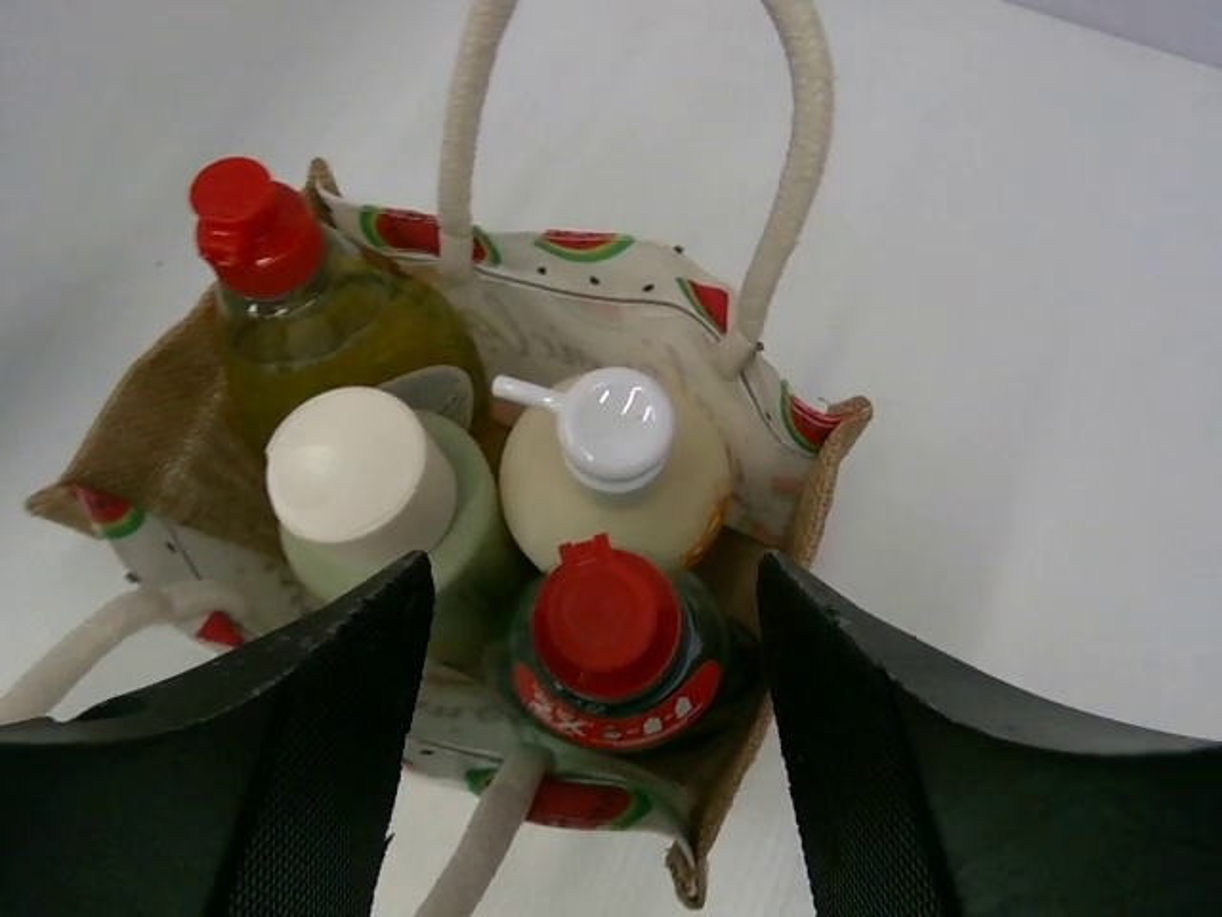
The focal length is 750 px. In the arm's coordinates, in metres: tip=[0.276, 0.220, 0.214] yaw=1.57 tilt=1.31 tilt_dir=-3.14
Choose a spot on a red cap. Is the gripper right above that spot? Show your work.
Red cap: pixel (608, 631)
Where the gripper would land: (592, 565)
Gap right in the image ≈ 0.003 m
Gap up in the image ≈ -0.015 m
Image right, in the arm's axes = (cos(yaw), sin(yaw)) = (cos(1.57), sin(1.57)) = (0.001, 1.000)
Image up, in the arm's axes = (-sin(yaw), cos(yaw)) = (-1.000, 0.001)
Move = gap right × image right + gap up × image up = 0.003 × (0.001, 1.000) + (-0.015) × (-1.000, 0.001) = (0.015, 0.003) m
New position = tip + move = (0.276, 0.220) + (0.015, 0.003) = (0.291, 0.223) m
Length of the move = √(0.015² + 0.003²) = 0.015 m
Lined up (within 0.02 m)? 0.015 < 0.02, so yes
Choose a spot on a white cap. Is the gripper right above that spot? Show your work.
White cap: pixel (615, 459)
Where the gripper would land: (592, 565)
Gap right in the image ≈ 0.005 m
Gap up in the image ≈ 0.037 m
Image right, in the arm's axes = (cos(yaw), sin(yaw)) = (cos(1.57), sin(1.57)) = (0.001, 1.000)
Image up, in the arm's axes = (-sin(yaw), cos(yaw)) = (-1.000, 0.001)
Move = gap right × image right + gap up × image up = 0.005 × (0.001, 1.000) + 0.037 × (-1.000, 0.001) = (-0.037, 0.005) m
New position = tip + move = (0.276, 0.220) + (-0.037, 0.005) = (0.239, 0.225) m
Length of the move = √((-0.037)² + 0.005²) = 0.037 m
Lined up (within 0.02 m)? 0.037 ≥ 0.02, so no
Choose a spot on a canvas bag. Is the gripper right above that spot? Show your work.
Canvas bag: pixel (168, 417)
Where the gripper would land: (592, 565)
Gap right in the image ≈ -0.132 m
Gap up in the image ≈ 0.065 m
Image right, in the arm's axes = (cos(yaw), sin(yaw)) = (cos(1.57), sin(1.57)) = (0.001, 1.000)
Image up, in the arm's axes = (-sin(yaw), cos(yaw)) = (-1.000, 0.001)
Move = gap right × image right + gap up × image up = -0.132 × (0.001, 1.000) + 0.065 × (-1.000, 0.001) = (-0.065, -0.132) m
New position = tip + move = (0.276, 0.220) + (-0.065, -0.132) = (0.211, 0.088) m
Length of the move = √((-0.065)² + (-0.132)²) = 0.147 m
Lined up (within 0.02 m)? 0.147 ≥ 0.02, so no
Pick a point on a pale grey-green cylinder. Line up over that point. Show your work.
Pale grey-green cylinder: pixel (359, 469)
Where the gripper would land: (592, 565)
Gap right in the image ≈ -0.065 m
Gap up in the image ≈ 0.040 m
Image right, in the arm's axes = (cos(yaw), sin(yaw)) = (cos(1.57), sin(1.57)) = (0.001, 1.000)
Image up, in the arm's axes = (-sin(yaw), cos(yaw)) = (-1.000, 0.001)
Move = gap right × image right + gap up × image up = -0.065 × (0.001, 1.000) + 0.040 × (-1.000, 0.001) = (-0.040, -0.065) m
New position = tip + move = (0.276, 0.220) + (-0.040, -0.065) = (0.236, 0.155) m
Length of the move = √((-0.040)² + (-0.065)²) = 0.076 m
Lined up already (within 0.02 m)? 0.076 ≥ 0.02, so no
